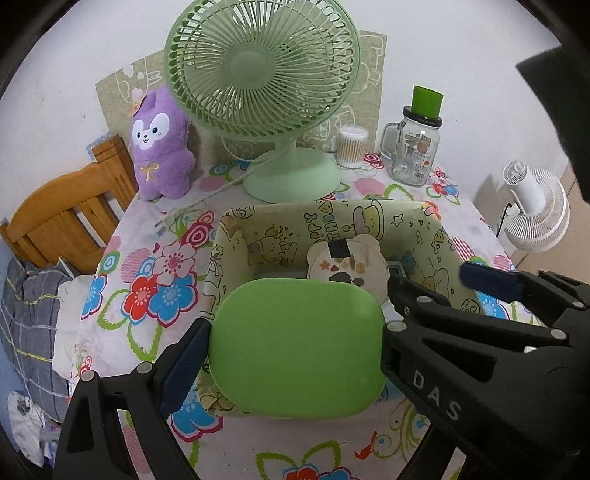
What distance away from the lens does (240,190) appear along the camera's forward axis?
1.216 ft

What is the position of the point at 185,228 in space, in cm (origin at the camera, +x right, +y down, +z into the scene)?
(-17.4, -4.6, 31.8)

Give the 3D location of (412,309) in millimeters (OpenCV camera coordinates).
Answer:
(49, 22, 86)

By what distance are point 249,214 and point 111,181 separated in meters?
0.450

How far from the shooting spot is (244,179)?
38.1 centimetres

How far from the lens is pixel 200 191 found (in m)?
0.377

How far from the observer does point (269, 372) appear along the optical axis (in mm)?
94

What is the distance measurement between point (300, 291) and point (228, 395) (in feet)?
0.208

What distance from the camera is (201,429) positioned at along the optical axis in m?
0.155

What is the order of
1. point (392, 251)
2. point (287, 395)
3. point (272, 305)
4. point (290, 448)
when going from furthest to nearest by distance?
point (392, 251) → point (290, 448) → point (272, 305) → point (287, 395)

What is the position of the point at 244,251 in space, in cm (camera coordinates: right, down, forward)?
(-5.0, -0.6, 20.8)

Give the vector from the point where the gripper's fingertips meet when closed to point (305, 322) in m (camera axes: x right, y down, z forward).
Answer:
(0.004, -0.005, -0.025)

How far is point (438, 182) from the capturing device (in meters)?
0.388

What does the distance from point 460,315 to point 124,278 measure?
0.373 m

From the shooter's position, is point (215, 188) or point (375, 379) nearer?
point (375, 379)

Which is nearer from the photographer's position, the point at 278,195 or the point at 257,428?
the point at 257,428

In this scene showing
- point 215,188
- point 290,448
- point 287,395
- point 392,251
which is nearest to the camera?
point 287,395

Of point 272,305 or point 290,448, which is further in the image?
point 290,448

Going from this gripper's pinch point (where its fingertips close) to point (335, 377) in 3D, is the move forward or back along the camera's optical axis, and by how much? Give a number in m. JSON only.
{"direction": "back", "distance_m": 0.038}

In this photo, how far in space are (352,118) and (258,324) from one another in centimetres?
45.5

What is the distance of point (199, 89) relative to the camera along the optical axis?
0.175m

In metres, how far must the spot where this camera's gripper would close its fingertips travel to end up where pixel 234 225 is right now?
0.100

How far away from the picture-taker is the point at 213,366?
0.312 feet

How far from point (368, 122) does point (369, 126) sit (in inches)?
0.46

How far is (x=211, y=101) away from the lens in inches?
7.39

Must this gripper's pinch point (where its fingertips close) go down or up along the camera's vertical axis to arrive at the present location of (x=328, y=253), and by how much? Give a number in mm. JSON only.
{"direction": "up", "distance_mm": 40}

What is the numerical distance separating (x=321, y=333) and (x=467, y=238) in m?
0.332
